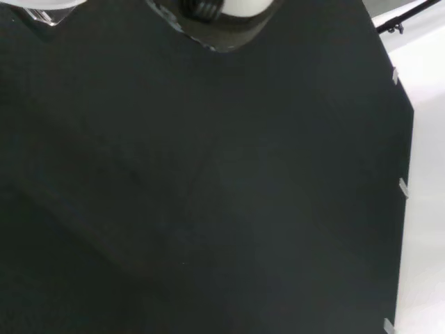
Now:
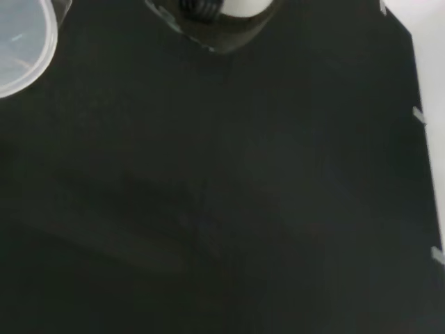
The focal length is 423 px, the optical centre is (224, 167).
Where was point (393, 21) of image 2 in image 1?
[400, 91]
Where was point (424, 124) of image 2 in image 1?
[406, 197]
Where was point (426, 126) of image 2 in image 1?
[407, 200]
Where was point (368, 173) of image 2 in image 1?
[345, 226]
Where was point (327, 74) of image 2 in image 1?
[332, 120]
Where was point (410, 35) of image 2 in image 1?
[413, 110]
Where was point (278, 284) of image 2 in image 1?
[234, 309]
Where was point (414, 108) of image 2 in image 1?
[401, 179]
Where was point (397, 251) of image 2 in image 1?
[354, 311]
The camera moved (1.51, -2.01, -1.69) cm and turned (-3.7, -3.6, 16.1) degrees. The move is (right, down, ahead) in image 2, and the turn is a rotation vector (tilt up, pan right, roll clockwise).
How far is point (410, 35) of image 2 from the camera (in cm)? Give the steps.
Same point in image 1: (413, 110)
Lens distortion: small
With the camera's turn undone = (413, 110) rotated by (3.7, 3.6, -16.1) degrees = (420, 24)
Parallax in y = 24 - 35 = -11 px
Pixels from centre = 24 - 167 = -143 px
Depth = (focal length · move down - pixels from centre · move ahead) / parallax = (423 · (-2.01) - (-143) · (-1.69)) / (-11) = (-850.23 - 241.67) / (-11) = -1091.9 / (-11) = 99.3 cm
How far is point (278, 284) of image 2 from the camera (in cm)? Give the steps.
Same point in image 1: (234, 309)
Lens distortion: small
With the camera's turn undone = (234, 309) rotated by (3.7, 3.6, -16.1) degrees = (295, 268)
Parallax in x = 295 - 278 = 17 px
Pixels from centre = 295 - 224 = 71 px
Depth = (focal length · move right - pixels from centre · move ahead) / parallax = (423 · 1.51 - 71 · (-1.69)) / 17 = (638.73 - (-119.99)) / 17 = 758.72 / 17 = 44.6 cm
